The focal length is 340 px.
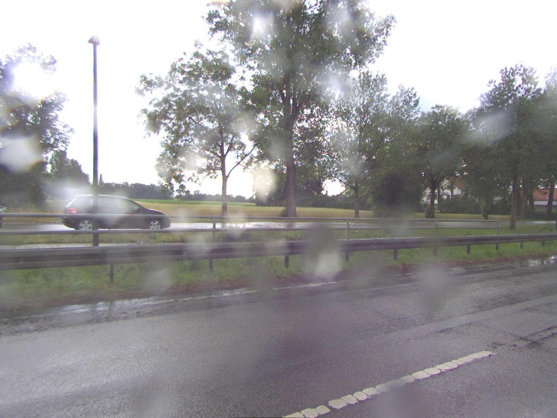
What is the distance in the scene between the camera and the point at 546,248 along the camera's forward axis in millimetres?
14301

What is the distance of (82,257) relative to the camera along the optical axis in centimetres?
586

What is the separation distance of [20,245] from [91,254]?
4.31 meters

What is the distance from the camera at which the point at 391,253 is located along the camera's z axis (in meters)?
10.7

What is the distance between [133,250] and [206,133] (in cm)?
1563

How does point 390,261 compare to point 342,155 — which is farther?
point 342,155

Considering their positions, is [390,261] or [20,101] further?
[390,261]

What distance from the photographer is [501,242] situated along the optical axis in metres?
16.0

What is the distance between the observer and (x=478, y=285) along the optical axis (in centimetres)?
707

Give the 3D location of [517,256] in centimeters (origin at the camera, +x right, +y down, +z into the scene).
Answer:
(898, 171, 1309)

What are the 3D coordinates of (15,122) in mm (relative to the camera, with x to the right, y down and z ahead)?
(-1582, -498, 2032)

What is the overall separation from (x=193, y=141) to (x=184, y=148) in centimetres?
118

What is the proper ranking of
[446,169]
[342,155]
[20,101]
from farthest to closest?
[446,169] → [342,155] → [20,101]

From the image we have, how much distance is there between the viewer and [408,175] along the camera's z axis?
122 ft

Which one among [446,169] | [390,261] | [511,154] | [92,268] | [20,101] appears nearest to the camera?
[20,101]

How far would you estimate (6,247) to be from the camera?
1.99 m

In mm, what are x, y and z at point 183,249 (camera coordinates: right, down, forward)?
(-1902, 783, 6785)

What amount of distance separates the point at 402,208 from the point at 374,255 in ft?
98.4

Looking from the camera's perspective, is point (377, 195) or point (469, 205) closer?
point (377, 195)

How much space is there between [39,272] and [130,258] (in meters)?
1.98

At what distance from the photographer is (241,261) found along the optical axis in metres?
8.47

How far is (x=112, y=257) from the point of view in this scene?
6.08 m

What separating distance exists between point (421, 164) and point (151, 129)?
103 feet
